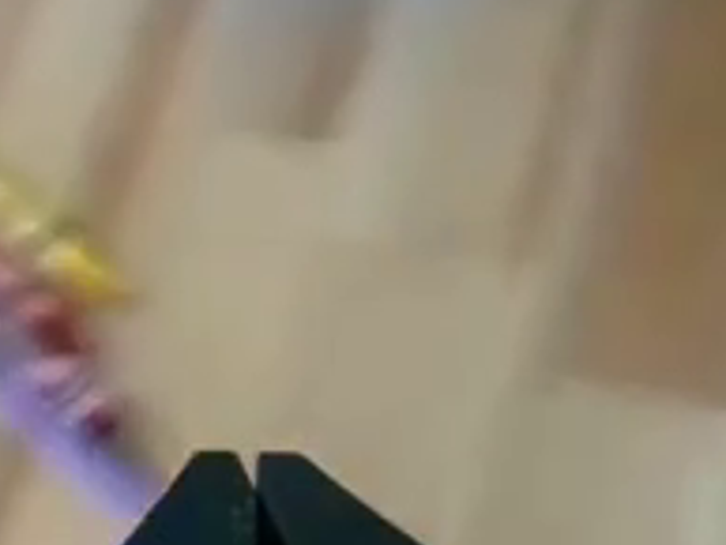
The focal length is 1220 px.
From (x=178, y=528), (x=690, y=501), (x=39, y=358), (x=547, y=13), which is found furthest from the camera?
(x=547, y=13)

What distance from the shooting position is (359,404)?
250 millimetres

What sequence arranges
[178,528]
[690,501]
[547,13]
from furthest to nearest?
[547,13] > [690,501] > [178,528]

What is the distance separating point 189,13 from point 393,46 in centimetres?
5.2

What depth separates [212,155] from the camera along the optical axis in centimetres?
28.1

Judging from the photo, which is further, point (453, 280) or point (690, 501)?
point (453, 280)

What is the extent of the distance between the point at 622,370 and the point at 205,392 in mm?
83

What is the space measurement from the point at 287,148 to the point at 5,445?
0.09 m

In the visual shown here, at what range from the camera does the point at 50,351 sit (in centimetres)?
25.8

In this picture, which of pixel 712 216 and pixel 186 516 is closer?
pixel 186 516

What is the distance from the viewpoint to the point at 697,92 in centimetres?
27.5

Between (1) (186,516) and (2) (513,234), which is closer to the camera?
(1) (186,516)

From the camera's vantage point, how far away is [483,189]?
27.0 centimetres

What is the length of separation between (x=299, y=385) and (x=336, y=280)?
0.03 metres

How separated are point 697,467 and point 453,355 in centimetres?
5.0

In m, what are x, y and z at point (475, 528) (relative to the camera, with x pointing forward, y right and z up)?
(0.237, 0.020, -0.049)

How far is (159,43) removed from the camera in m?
0.30

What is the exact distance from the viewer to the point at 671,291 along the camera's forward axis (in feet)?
0.84

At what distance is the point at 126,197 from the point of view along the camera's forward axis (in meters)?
0.28

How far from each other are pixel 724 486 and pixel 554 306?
47mm

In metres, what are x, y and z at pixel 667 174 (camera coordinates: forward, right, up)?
(0.267, 0.061, 0.020)

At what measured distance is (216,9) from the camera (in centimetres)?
30.1

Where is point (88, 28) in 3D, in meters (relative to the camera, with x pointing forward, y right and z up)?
(0.303, -0.070, 0.062)
